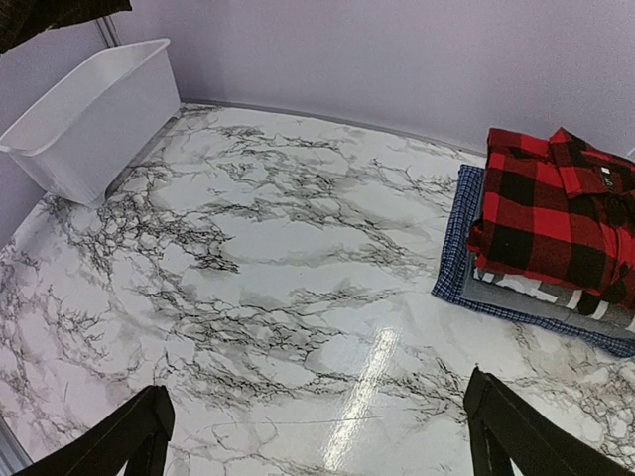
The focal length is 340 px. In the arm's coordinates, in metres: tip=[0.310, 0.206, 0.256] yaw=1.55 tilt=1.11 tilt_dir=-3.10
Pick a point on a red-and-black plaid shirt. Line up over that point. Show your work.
Red-and-black plaid shirt: pixel (557, 225)
Spot straight below the gripper: (340, 442)
Error right in the image ≈ 0.217 m
Error up in the image ≈ 0.148 m
Image right, in the arm's axes = (cos(yaw), sin(yaw)) = (cos(1.55), sin(1.55)) = (0.021, 1.000)
Image up, in the arm's axes = (-sin(yaw), cos(yaw)) = (-1.000, 0.021)
Move = error right * image right + error up * image up = 0.217 * (0.021, 1.000) + 0.148 * (-1.000, 0.021) = (-0.143, 0.220) m
New position = tip + move = (0.310, 0.206) + (-0.143, 0.220) = (0.167, 0.426) m
Distance to move = sqrt((-0.143)^2 + 0.220^2) = 0.262 m
Lined up before the move (within 0.02 m)? 0.262 >= 0.02, so no
